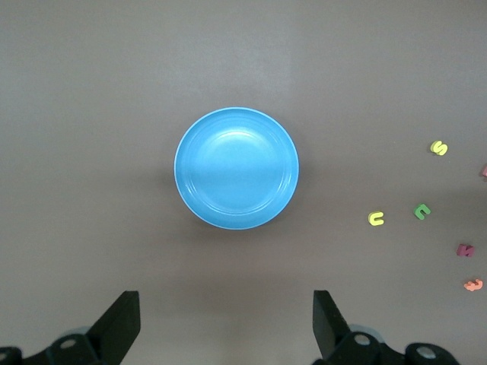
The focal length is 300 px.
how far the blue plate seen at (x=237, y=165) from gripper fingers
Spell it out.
thirty-three centimetres

